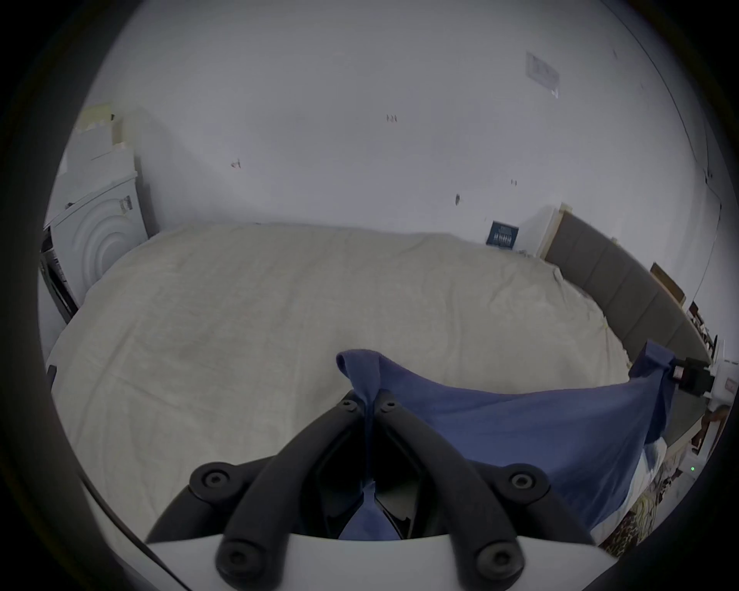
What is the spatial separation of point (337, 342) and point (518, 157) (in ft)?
3.536

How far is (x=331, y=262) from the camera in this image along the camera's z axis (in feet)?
2.035

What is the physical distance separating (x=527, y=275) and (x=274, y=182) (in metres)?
1.111

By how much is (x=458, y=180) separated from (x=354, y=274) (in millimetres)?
650

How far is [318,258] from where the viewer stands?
627mm

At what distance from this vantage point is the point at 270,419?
0.266m

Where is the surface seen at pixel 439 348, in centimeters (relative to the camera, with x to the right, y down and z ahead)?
(13.8, 10.4, 41.3)

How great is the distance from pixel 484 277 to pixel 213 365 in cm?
76.2

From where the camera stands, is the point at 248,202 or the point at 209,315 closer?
the point at 209,315

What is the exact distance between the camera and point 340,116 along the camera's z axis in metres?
0.638

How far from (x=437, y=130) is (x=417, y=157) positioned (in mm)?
147

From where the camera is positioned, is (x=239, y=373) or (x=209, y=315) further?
(x=209, y=315)

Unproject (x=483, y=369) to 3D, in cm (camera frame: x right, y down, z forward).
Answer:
(22.4, 14.6, 38.0)

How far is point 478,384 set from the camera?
1.160ft

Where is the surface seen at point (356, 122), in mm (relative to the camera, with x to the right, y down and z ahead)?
(-53, -663, 658)

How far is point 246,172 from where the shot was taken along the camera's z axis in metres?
0.740

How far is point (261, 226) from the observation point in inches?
31.19

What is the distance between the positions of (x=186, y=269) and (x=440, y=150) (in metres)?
1.010

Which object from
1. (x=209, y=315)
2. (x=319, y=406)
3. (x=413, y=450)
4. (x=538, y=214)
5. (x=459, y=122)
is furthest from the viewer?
(x=538, y=214)

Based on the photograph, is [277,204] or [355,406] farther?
[277,204]

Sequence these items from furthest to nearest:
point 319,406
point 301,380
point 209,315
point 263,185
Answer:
point 263,185
point 209,315
point 301,380
point 319,406

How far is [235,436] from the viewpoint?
0.760 feet

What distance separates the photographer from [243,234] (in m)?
0.720
